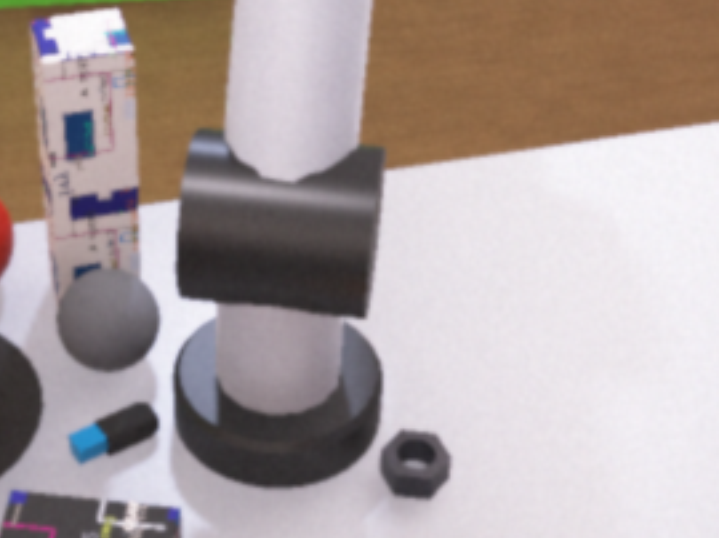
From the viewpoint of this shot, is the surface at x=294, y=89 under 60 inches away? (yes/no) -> yes
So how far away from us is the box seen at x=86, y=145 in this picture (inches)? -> 38.8 inches
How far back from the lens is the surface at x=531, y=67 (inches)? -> 112.1 inches
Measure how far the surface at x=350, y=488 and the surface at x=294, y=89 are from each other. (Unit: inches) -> 8.8 inches
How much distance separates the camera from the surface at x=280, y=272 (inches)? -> 35.3 inches
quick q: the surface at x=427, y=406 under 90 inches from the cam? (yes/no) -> yes
